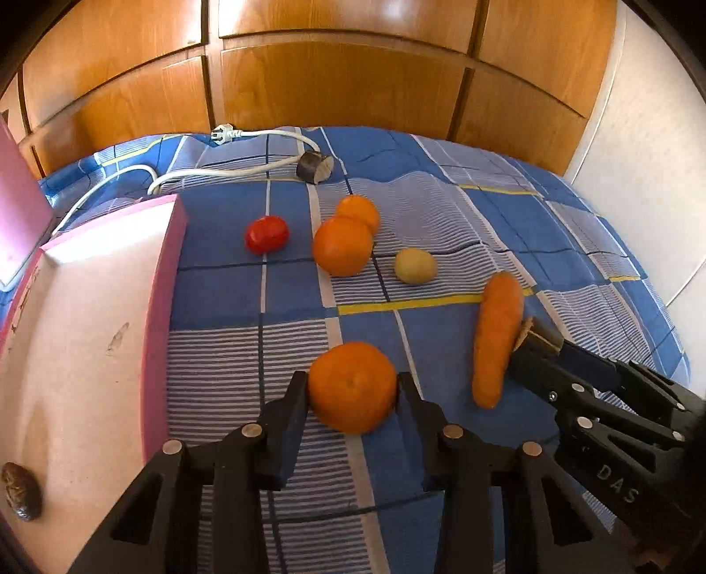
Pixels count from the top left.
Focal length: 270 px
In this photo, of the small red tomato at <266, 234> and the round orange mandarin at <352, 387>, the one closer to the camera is the round orange mandarin.
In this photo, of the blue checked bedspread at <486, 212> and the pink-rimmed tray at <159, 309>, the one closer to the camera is the pink-rimmed tray.
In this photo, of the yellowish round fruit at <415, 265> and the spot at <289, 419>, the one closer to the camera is the spot at <289, 419>.
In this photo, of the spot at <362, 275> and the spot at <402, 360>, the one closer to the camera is the spot at <402, 360>.
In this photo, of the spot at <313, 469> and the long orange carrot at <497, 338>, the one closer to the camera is the spot at <313, 469>.
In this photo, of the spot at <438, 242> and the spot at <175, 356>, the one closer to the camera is the spot at <175, 356>.
